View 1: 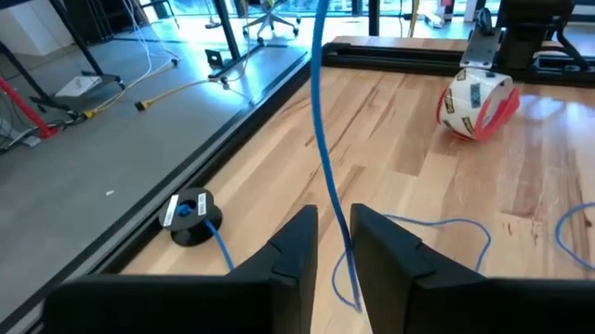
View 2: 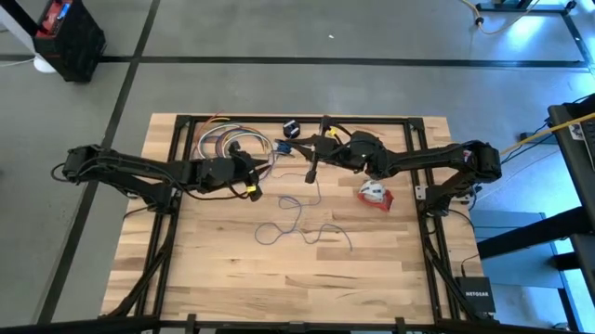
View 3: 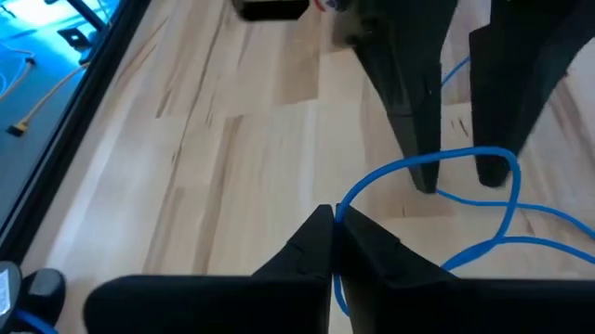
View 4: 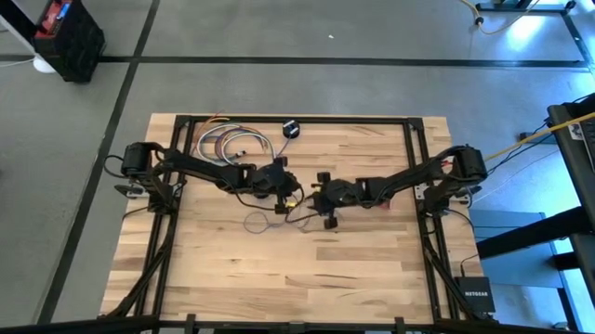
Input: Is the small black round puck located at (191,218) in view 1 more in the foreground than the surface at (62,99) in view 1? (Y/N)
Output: Y
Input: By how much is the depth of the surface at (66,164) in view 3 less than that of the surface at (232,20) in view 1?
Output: 3.03 m
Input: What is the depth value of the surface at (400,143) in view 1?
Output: Approx. 0.44 m
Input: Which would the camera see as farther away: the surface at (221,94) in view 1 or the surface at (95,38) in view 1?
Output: The surface at (95,38) in view 1
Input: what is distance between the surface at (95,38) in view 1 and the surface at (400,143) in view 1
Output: Approx. 4.69 m
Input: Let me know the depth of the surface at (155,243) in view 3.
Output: Approx. 0.23 m
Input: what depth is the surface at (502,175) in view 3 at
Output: Approx. 0.12 m
